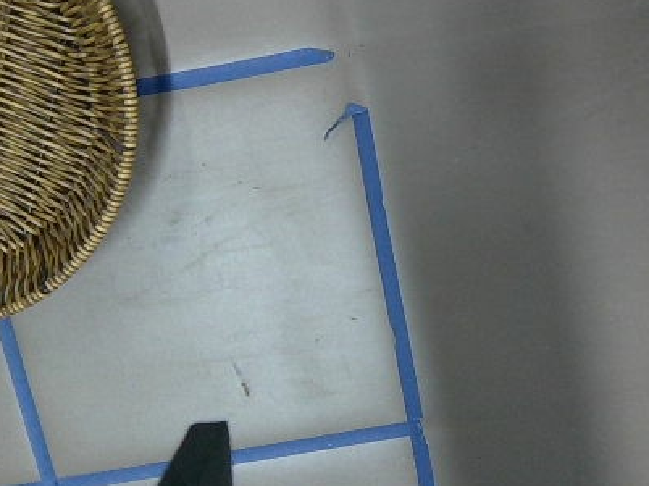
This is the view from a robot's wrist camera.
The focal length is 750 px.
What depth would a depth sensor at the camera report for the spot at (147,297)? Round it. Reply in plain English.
Estimated at 46 centimeters.

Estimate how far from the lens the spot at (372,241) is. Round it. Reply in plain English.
44 centimeters from the camera.

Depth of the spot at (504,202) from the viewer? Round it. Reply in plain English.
That's 43 centimeters.

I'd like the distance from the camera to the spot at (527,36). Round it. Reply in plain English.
Depth: 41 centimeters.

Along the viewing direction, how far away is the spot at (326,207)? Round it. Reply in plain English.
Roughly 44 centimeters.

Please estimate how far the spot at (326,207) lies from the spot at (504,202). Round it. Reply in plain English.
roughly 10 centimeters

